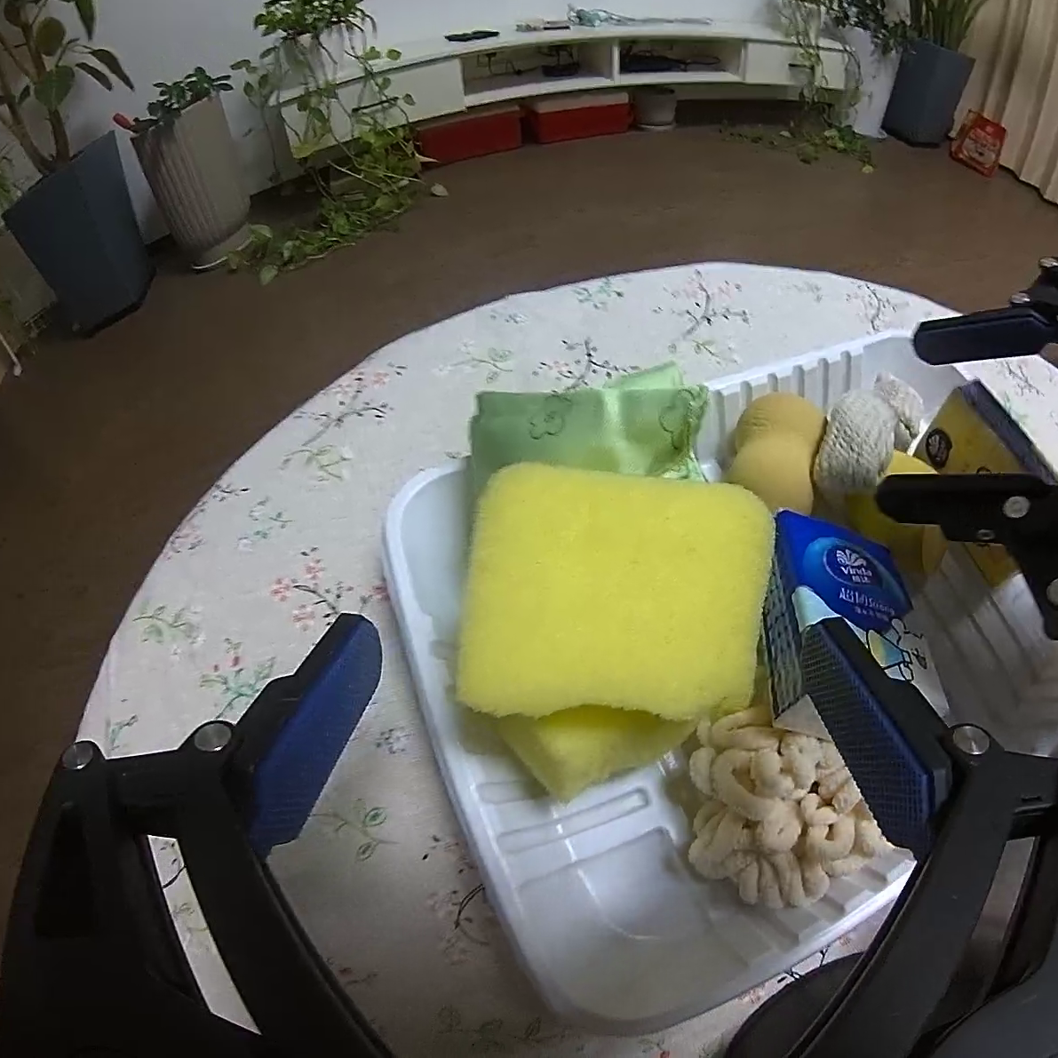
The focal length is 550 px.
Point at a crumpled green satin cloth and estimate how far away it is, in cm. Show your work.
Pixel: (592, 424)
Edges: (470, 452), (703, 419)
Span in pixels = √((703 - 470)² + (452 - 419)²) = 235 px
Real span ≈ 7.7 cm
Depth = focal length · real span / span in pixels = 550 · 7.7 / 235 = 18.0 cm
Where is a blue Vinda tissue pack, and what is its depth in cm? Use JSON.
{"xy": [846, 588], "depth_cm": 14.7}
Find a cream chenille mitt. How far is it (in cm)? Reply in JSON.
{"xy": [770, 810], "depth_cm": 12.2}
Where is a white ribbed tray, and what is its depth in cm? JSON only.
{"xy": [415, 579], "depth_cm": 17.1}
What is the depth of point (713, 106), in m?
1.825
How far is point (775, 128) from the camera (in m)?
1.780
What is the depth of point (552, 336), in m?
0.284
